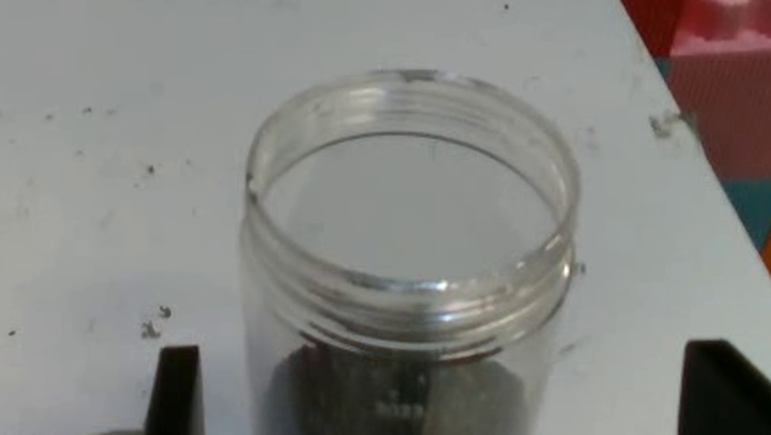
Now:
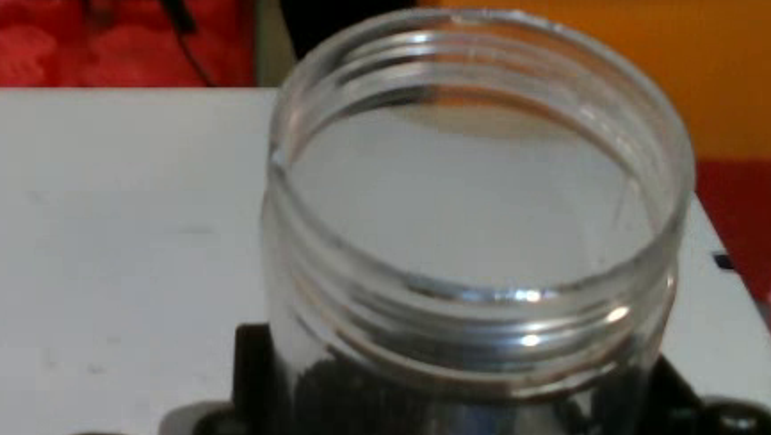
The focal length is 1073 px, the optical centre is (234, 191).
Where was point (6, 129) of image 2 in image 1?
out of view
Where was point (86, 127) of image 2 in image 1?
out of view
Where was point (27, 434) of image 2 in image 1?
out of view
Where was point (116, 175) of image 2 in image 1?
out of view
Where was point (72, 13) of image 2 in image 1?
out of view
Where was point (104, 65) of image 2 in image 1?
out of view
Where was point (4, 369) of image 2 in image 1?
out of view
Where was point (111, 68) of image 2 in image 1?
out of view
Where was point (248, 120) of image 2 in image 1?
out of view
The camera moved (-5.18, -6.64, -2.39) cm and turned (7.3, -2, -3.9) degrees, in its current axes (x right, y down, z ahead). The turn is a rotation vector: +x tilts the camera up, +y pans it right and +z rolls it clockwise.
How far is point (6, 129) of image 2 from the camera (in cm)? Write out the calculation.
In image 1: out of view, so can't triangulate
Estimated depth ≈ 71.9 cm
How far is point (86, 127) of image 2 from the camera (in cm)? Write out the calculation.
In image 1: out of view, so can't triangulate
Estimated depth ≈ 71.8 cm
